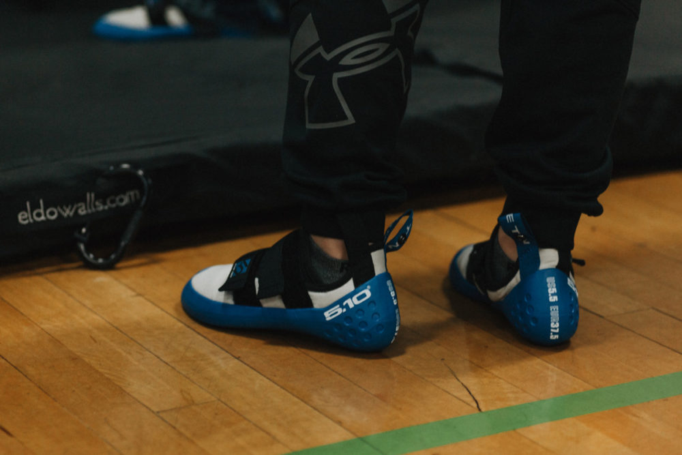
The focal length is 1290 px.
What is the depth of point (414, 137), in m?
1.852
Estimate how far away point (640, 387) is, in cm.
133.2
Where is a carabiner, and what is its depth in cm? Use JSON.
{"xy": [129, 229], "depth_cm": 165.3}
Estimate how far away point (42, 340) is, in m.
1.404
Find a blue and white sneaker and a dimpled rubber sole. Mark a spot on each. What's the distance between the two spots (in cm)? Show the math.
Blue and white sneaker: pixel (300, 297), depth ~ 139.4 cm
Dimpled rubber sole: pixel (327, 323), depth ~ 138.2 cm
Difference in the image plane ~ 4.0 cm
Depth difference = 139.4 - 138.2 = 1.2 cm
Straight-line distance = sqrt(difference in the image plane**2 + depth difference**2) = sqrt(4.0**2 + 1.2**2) = 4.2 cm
